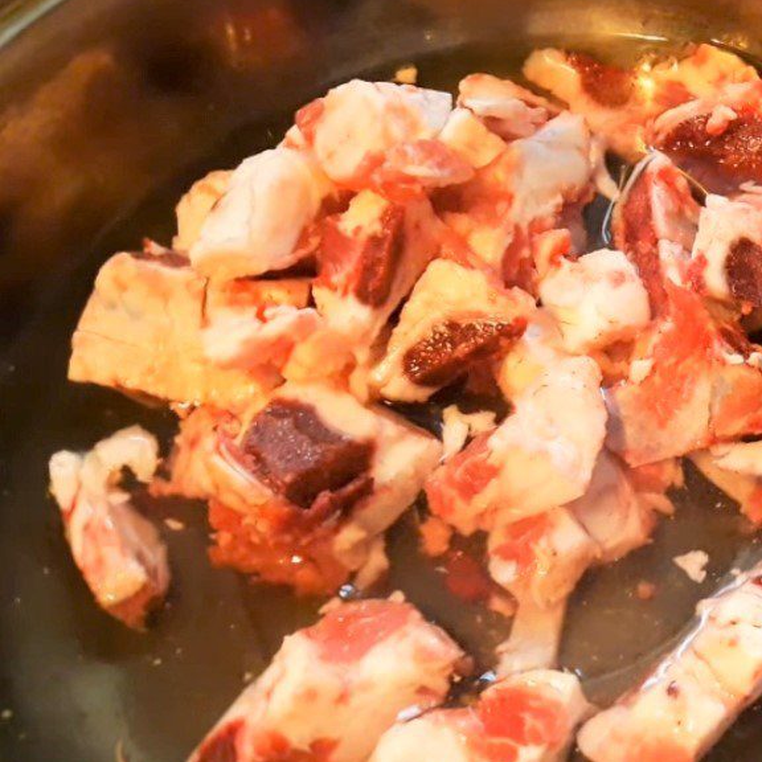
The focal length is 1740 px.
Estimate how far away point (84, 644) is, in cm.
46.2
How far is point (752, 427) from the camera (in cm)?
46.5
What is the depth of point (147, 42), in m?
0.522
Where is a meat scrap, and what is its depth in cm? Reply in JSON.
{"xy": [756, 642], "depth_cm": 43.0}
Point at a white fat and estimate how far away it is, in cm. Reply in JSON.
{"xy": [373, 123], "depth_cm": 46.9}
